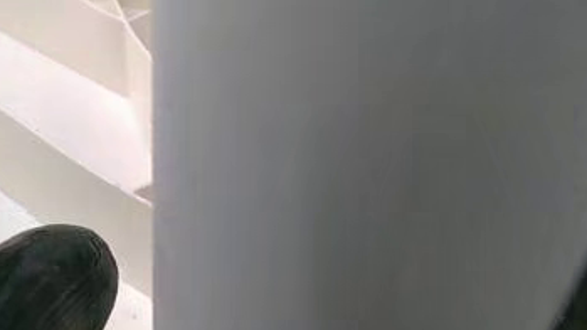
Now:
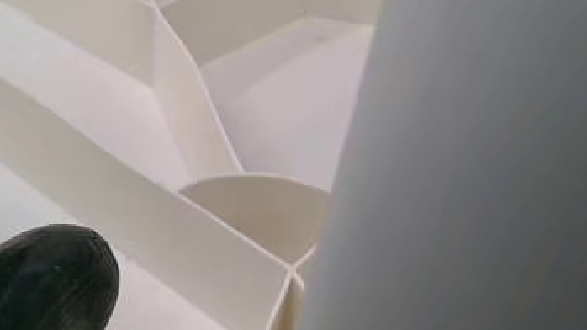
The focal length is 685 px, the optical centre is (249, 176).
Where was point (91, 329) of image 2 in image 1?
on the gripper
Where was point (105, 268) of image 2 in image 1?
on the gripper
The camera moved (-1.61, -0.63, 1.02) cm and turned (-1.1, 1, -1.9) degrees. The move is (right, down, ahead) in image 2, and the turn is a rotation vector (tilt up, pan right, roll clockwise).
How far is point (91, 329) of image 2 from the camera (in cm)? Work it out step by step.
In image 1: it moves with the camera, so can't triangulate
Estimated depth ≈ 8.4 cm
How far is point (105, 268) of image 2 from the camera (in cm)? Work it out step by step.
In image 1: it moves with the camera, so can't triangulate
Estimated depth ≈ 9.2 cm
